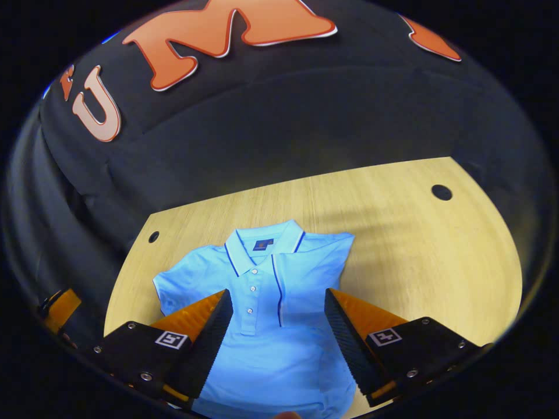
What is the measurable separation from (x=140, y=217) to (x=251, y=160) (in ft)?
1.91

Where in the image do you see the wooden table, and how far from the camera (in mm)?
[424,255], 228 mm

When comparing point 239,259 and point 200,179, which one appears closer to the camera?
point 239,259

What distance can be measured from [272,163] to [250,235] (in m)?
0.20

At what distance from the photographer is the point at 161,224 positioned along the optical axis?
1.824 ft

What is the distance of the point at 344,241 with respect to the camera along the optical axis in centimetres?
28.5

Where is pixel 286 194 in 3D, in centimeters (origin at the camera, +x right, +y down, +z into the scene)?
(1.8, -4.1, 45.7)

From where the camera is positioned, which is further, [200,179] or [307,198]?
[200,179]

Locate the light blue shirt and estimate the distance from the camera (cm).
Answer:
[272,302], 25.7 cm

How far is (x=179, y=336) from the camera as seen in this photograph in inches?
2.40

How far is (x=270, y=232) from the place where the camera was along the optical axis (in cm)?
37.4

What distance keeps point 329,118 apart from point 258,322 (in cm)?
42.1

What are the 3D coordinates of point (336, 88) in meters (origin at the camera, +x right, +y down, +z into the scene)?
(0.100, -0.240, 0.248)

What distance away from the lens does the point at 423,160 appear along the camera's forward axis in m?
0.38

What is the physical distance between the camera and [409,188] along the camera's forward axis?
0.34m

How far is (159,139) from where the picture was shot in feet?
1.15

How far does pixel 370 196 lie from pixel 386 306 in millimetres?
252

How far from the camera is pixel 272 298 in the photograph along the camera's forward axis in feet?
0.86
